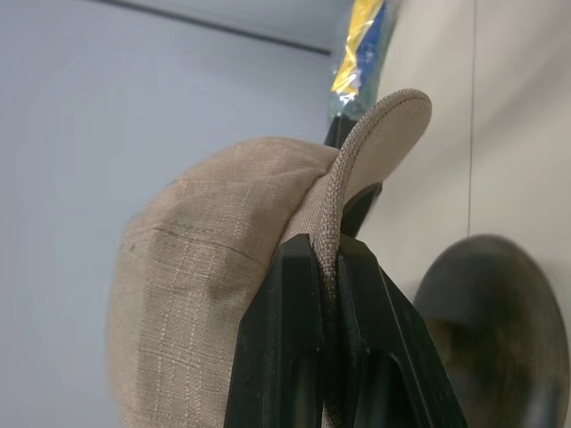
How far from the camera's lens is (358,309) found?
64 mm

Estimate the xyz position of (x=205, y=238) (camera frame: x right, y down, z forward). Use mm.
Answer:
(-24, 7, 107)

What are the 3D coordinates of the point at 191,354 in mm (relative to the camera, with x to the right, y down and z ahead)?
(-25, 37, 95)

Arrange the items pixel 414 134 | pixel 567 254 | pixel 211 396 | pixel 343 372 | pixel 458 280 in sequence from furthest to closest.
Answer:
pixel 458 280
pixel 567 254
pixel 414 134
pixel 211 396
pixel 343 372

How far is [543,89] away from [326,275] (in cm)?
24.0

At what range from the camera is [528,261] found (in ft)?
0.645

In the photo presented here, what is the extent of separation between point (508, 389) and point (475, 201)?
140 millimetres

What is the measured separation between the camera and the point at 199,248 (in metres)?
0.105

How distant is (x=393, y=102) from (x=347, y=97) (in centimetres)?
57.3

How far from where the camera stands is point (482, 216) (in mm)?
263

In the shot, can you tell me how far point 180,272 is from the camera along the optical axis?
0.103 m

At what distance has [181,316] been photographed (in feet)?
0.325

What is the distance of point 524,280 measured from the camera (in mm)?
195

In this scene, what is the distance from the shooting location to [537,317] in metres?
0.181

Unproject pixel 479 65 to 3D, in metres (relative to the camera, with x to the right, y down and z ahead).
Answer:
(0.174, -0.136, 0.310)

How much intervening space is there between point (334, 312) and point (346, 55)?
2.183ft

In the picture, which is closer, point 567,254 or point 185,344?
point 185,344

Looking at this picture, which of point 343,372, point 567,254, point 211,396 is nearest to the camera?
point 343,372

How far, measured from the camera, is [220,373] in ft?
0.295

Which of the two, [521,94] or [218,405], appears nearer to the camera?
[218,405]

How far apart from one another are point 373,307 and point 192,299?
0.056 meters

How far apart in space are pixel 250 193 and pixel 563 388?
0.586 feet

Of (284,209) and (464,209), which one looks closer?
(284,209)
